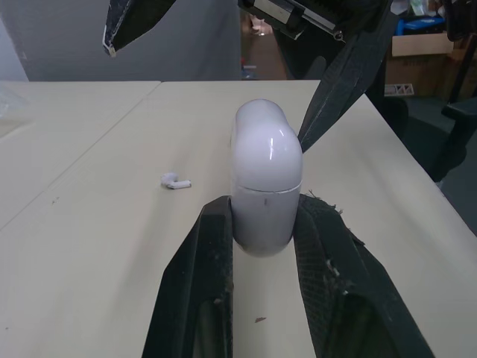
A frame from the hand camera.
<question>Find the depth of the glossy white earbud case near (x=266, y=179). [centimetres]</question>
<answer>~7.5 cm.</answer>
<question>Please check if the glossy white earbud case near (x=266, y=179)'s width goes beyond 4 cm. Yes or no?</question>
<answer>No.</answer>
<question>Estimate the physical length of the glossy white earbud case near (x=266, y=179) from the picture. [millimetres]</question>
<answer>~49 mm.</answer>
